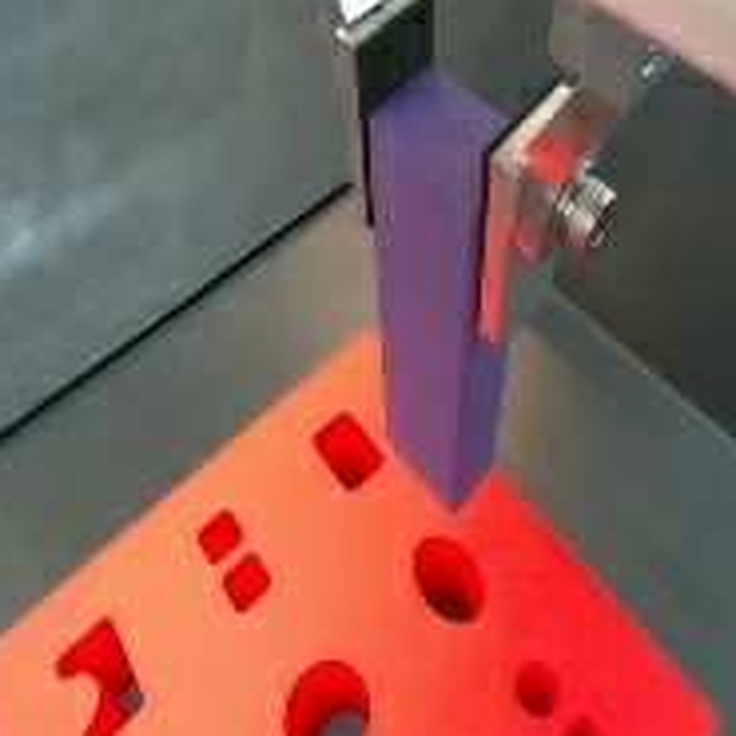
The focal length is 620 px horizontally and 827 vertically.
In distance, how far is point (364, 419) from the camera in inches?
13.10

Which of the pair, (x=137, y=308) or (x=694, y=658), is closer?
(x=694, y=658)

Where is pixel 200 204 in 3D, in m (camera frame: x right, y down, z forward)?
(-0.124, -0.091, 0.473)

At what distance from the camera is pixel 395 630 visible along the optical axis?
0.271 metres

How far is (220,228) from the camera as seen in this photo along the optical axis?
47.7cm

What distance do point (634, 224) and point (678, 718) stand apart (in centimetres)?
22.0

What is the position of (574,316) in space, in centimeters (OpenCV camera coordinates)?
(14.4, -2.7, 42.1)

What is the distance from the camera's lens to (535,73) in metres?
0.409

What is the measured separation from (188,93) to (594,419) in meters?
0.342

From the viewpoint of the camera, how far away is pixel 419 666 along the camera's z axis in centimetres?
26.2

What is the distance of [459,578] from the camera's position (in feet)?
0.986

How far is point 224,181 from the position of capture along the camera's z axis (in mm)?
481

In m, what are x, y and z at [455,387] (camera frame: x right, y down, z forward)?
(0.023, 0.004, 0.163)

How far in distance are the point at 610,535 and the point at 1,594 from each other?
0.342m

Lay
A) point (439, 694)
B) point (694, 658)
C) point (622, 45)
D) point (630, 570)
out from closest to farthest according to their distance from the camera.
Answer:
point (622, 45), point (439, 694), point (694, 658), point (630, 570)

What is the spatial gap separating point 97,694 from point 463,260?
0.231 metres

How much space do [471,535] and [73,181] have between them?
1.094ft

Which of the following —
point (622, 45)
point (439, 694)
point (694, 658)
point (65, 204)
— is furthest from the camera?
point (65, 204)

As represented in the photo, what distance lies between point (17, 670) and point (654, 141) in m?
0.381

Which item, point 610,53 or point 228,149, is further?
point 228,149

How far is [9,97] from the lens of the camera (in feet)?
1.423

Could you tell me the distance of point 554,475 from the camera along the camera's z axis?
0.359 m

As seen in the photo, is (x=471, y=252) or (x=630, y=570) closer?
(x=471, y=252)
